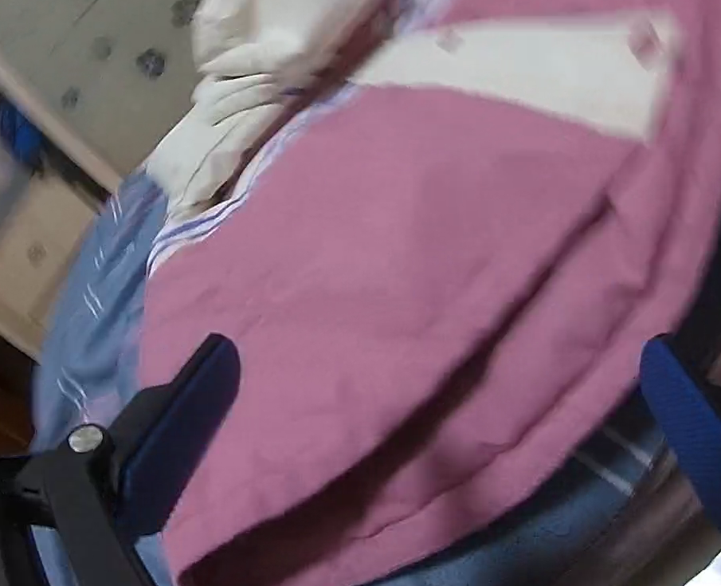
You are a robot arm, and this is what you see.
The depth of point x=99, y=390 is 39.3 cm.
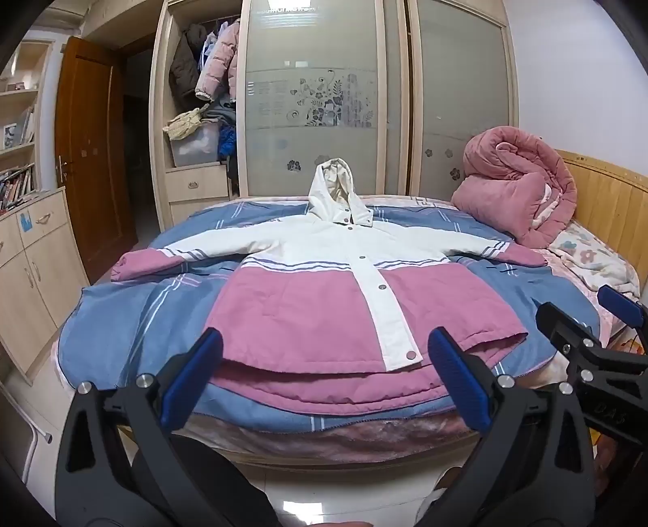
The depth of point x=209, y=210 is 98.2 cm.
